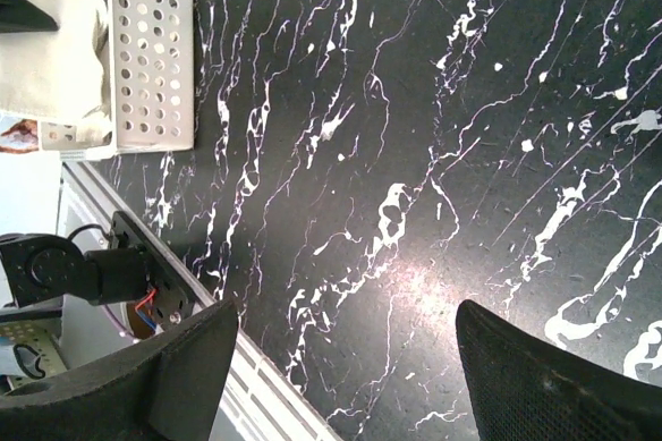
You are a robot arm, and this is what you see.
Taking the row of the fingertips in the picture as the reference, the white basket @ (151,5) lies above it.
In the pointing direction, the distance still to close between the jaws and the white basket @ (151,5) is 13.8 in.
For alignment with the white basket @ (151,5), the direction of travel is left.
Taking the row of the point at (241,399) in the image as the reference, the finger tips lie above it.
